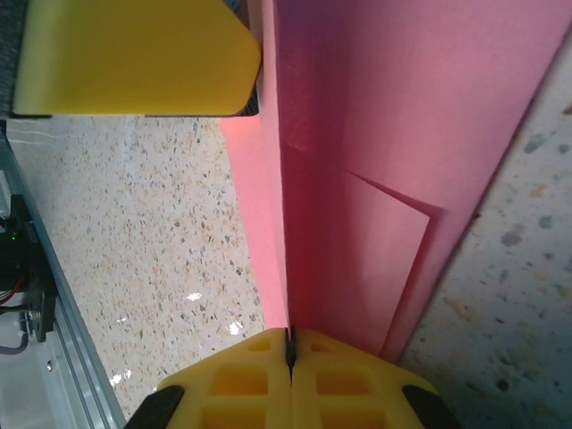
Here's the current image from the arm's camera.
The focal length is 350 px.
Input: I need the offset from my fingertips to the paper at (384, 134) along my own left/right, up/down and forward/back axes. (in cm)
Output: Right: 2.0 cm / up: 5.5 cm / forward: 1.0 cm.
